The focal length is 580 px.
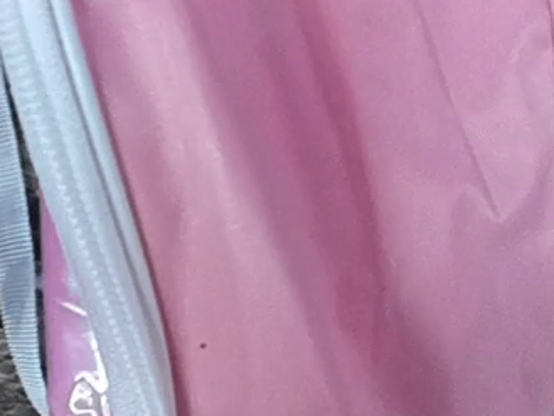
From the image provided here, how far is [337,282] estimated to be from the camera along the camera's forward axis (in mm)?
118

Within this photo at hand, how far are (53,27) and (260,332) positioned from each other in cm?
6.2

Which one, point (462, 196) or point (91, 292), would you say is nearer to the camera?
point (91, 292)

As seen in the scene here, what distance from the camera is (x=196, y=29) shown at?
0.322ft

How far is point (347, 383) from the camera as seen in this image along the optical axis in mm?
118

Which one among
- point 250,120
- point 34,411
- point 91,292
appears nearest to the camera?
point 91,292

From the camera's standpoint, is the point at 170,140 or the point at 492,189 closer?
the point at 170,140

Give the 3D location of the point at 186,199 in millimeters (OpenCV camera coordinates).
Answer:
(-15, -1, 96)

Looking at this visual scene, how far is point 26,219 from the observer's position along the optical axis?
0.145m

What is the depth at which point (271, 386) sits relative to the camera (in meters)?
0.102

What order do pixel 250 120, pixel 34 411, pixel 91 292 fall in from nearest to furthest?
pixel 91 292 → pixel 250 120 → pixel 34 411

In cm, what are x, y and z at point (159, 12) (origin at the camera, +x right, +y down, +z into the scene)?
(-1.9, -3.4, 9.3)

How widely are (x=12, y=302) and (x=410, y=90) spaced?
0.118 m

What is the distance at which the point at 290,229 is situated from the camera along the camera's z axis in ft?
0.360

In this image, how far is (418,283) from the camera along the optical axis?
122 mm

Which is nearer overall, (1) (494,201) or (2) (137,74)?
(2) (137,74)

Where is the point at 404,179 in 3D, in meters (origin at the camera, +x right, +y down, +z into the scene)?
(0.027, -0.006, 0.120)

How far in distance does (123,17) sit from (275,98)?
0.034 meters

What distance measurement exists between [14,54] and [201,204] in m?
0.040

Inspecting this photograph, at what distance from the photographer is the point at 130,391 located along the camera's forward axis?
0.282ft

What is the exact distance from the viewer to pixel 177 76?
95 mm
